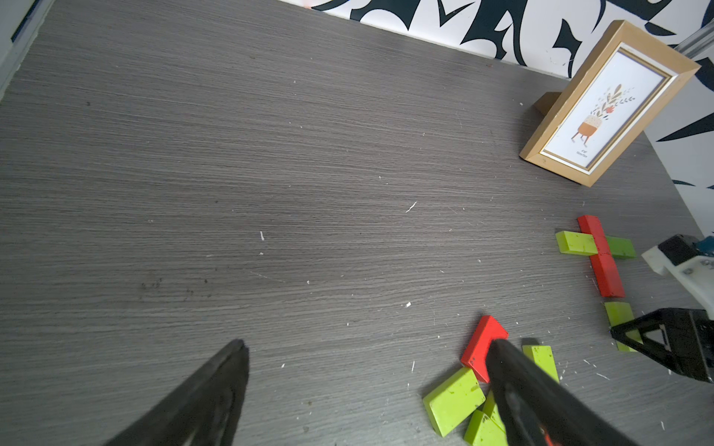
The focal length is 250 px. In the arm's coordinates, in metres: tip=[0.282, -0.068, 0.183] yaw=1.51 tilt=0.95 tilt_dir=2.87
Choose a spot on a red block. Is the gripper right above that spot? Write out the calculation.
Red block: pixel (489, 330)
Going straight down, the gripper lands at: (314, 347)
Gap right in the picture ≈ 0.194 m
Gap up in the picture ≈ 0.016 m
Picture right, in the arm's axes = (cos(yaw), sin(yaw)) = (cos(1.51), sin(1.51)) = (0.061, 0.998)
Picture up, in the arm's axes = (-sin(yaw), cos(yaw)) = (-0.998, 0.061)
Move = gap right × picture right + gap up × picture up = 0.194 × (0.061, 0.998) + 0.016 × (-0.998, 0.061) = (-0.004, 0.195) m
Target = tip + move = (0.282, -0.068) + (-0.004, 0.195) = (0.278, 0.127) m
Length of the move = √((-0.004)² + 0.195²) = 0.195 m
Lined up (within 0.02 m)? 0.195 ≥ 0.02, so no
